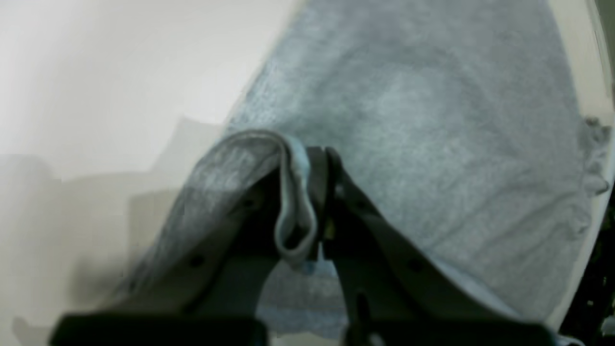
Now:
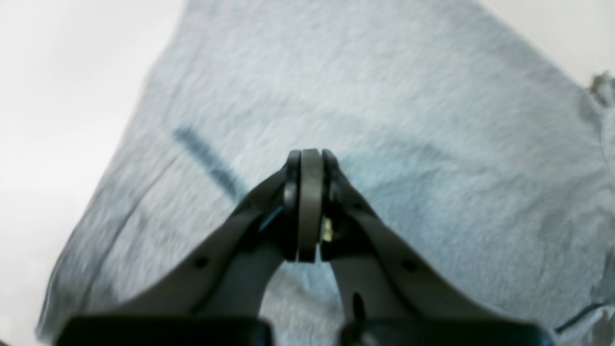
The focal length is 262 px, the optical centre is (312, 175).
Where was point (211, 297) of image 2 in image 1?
on the gripper
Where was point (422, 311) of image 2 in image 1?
on the gripper
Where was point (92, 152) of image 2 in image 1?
out of view
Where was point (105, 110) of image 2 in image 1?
out of view
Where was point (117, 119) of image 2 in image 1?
out of view
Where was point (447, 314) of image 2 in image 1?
on the gripper
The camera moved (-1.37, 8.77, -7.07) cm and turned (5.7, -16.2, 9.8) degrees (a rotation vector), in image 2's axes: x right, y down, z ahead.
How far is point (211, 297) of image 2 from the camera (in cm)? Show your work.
In image 1: it moves with the camera, so can't triangulate
Depth by eye ~ 5.5 cm
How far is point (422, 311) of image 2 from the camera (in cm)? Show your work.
In image 1: it moves with the camera, so can't triangulate
Depth by eye ~ 5.2 cm
